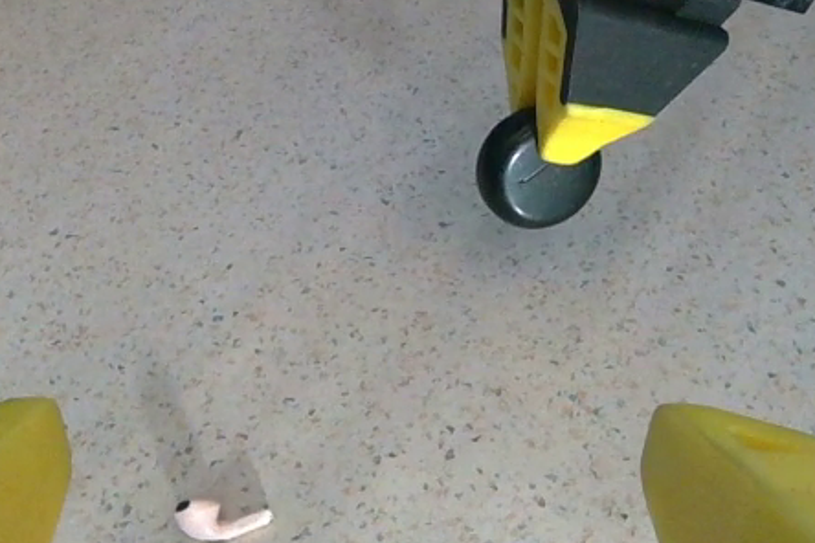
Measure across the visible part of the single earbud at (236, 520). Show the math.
Real size ≈ 3.3 cm
Endpoints: (175, 520), (272, 520)
Size in the image = 272 − 175 = 97 px
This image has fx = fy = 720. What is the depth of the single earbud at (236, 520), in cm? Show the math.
Distance from the camera = focal length × real size ÷ size in the image = 720 × 3.3 ÷ 97 = 24.5 cm
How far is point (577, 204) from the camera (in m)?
0.276
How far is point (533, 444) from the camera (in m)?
0.260
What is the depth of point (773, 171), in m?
0.341
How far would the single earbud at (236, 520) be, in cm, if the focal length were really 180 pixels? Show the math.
Distance from the camera = focal length × real size ÷ size in the image = 180 × 3.3 ÷ 97 = 6.1 cm
